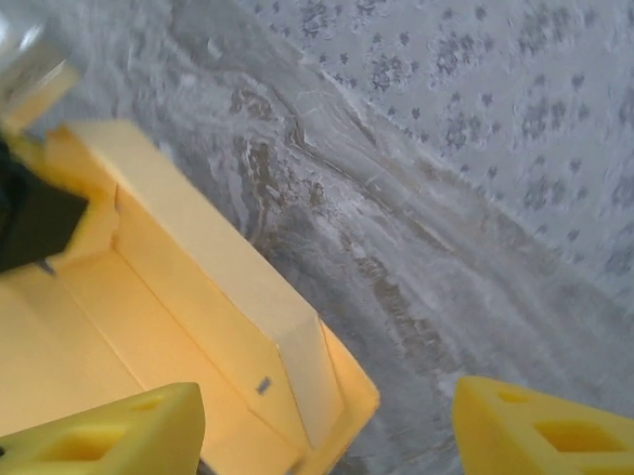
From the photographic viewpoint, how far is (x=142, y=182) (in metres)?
0.195

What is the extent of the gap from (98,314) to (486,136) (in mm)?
426

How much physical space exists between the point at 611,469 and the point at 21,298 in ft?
0.972

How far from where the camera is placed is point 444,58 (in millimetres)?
461

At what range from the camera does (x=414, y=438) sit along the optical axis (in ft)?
0.981

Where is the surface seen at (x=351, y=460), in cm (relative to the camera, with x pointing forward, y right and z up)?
(27.6, 2.3, -14.7)

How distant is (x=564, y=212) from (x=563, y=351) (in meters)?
0.163

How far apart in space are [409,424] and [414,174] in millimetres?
269

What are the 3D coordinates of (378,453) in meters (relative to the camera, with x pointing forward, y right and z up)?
(0.284, 0.042, -0.147)

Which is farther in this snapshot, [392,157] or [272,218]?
[392,157]

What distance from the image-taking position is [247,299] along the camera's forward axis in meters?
0.172

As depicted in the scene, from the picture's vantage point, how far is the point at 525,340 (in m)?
0.386

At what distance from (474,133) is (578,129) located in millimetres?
105

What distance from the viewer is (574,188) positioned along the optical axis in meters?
0.452

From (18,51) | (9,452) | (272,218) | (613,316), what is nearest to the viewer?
(9,452)

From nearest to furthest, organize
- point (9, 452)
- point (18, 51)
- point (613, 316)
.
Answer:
point (9, 452) → point (18, 51) → point (613, 316)

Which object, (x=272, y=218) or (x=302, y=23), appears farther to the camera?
(x=302, y=23)

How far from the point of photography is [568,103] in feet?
1.359

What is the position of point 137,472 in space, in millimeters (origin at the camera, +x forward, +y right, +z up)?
(65, -28, -36)

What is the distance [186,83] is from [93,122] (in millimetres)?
244

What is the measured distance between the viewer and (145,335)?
266 mm

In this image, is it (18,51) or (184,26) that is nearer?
(18,51)

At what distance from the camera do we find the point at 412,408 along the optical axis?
31.1 cm
